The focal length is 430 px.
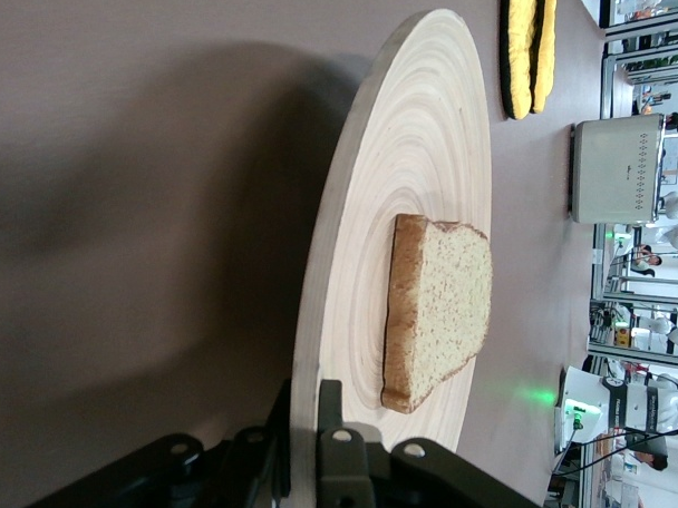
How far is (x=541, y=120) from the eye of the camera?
0.727 m

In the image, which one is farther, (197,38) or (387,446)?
(387,446)

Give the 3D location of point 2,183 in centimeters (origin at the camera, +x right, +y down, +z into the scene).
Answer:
(-9.7, -2.0, 12.3)

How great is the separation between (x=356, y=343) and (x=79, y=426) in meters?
0.120

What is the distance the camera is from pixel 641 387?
3.480 ft

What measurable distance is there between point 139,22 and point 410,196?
0.515 ft

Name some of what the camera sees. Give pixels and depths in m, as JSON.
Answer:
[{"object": "toast", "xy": [439, 310], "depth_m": 0.264}, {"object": "plate", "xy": [423, 132], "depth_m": 0.238}]

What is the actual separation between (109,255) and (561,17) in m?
0.963

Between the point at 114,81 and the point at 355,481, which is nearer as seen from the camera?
the point at 355,481

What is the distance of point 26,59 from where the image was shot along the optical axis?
127 mm

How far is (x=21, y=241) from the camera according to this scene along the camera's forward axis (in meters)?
0.128

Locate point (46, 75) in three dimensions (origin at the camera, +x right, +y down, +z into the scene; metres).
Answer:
(-0.089, -0.055, 0.131)

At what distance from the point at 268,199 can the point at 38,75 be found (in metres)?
0.103

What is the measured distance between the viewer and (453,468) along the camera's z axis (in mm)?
103

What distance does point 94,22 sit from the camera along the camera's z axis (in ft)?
0.464

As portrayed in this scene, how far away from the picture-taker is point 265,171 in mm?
209

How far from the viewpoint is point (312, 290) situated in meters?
0.128

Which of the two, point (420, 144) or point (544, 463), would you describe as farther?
point (544, 463)
